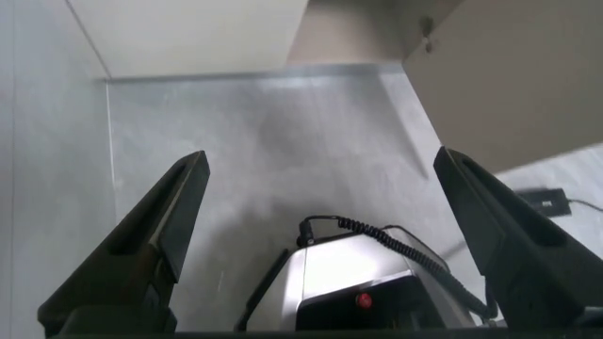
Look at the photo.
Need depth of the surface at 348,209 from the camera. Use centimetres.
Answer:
87.7 cm
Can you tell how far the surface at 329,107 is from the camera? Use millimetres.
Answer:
947 mm
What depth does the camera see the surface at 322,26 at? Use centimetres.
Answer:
86.8 cm
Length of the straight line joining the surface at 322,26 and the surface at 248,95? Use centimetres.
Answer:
28.7 cm
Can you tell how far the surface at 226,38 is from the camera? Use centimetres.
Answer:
63.6 cm
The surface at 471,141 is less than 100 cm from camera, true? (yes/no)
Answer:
yes
